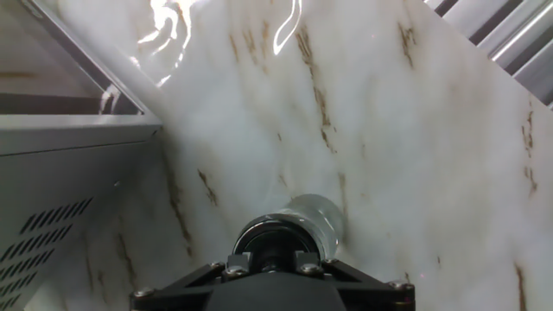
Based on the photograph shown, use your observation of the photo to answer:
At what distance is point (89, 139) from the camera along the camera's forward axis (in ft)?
1.067

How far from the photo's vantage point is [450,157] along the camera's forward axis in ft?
1.174

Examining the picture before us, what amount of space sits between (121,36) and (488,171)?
1.330 ft

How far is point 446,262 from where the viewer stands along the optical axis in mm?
367

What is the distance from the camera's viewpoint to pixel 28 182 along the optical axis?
0.989 ft

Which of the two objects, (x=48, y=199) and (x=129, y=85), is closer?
(x=48, y=199)

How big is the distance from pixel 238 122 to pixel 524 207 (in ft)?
0.918

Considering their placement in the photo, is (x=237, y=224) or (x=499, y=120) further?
(x=237, y=224)

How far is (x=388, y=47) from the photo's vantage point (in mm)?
364

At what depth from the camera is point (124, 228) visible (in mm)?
467

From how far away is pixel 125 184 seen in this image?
0.462m

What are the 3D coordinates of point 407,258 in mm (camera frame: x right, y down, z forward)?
(123, 103, 377)

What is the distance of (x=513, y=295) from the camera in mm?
354

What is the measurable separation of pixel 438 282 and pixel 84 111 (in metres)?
0.353

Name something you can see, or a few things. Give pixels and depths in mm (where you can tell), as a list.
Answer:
- lid [272,238]: 255 mm
- clear jar [315,218]

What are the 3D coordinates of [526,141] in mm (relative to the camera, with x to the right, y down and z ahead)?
(215, -9, 340)

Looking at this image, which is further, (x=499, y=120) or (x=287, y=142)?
(x=287, y=142)

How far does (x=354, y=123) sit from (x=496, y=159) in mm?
128
